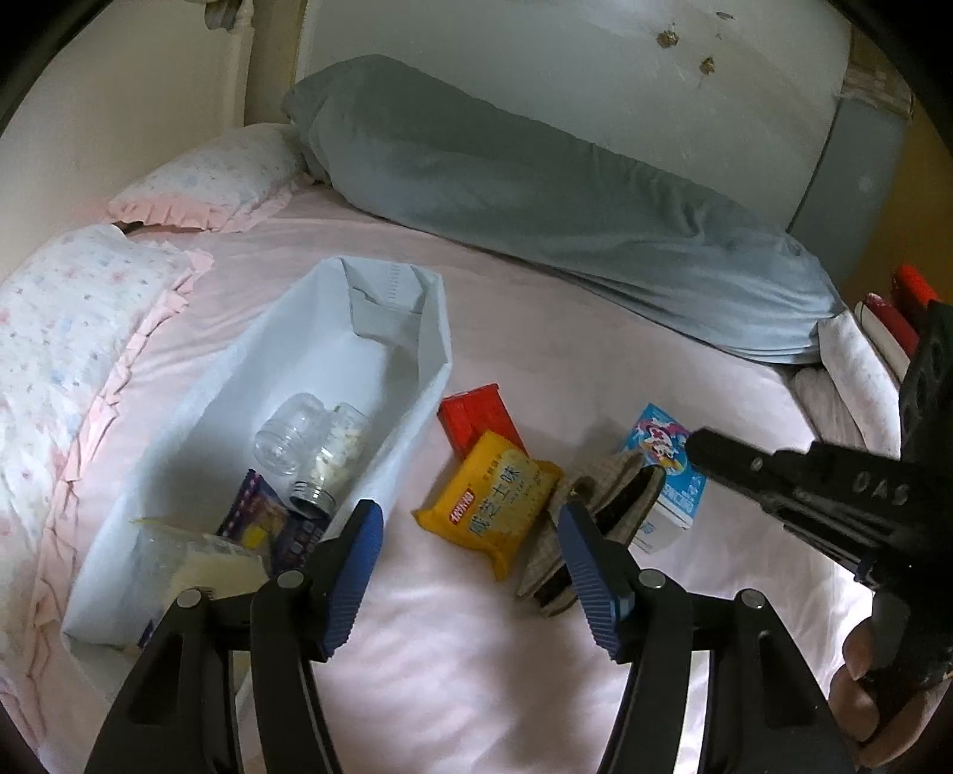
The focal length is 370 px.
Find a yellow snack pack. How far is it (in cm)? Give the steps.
Position in the image: (492, 506)
Edges: (459, 546), (524, 451)
Size in the image = sqrt((524 - 459)**2 + (546 - 451)**2) = 115 px
Actual size ~ 8.5 cm
Depth = focal length * actual size / size in the image = 370 * 8.5 / 115 = 27.3 cm
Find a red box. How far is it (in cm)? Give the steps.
Position in the image: (477, 414)
Edges: (448, 441), (509, 415)
Size in the image = sqrt((509 - 448)**2 + (441 - 415)**2) = 66 px
Actual size ~ 5.8 cm
Depth = focal length * actual size / size in the image = 370 * 5.8 / 66 = 32.5 cm
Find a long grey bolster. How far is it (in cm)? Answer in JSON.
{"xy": [566, 227], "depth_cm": 50.3}
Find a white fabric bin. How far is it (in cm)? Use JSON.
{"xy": [429, 334], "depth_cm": 26.1}
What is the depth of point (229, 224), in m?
0.461
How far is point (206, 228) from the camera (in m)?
0.449
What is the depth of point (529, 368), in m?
0.386
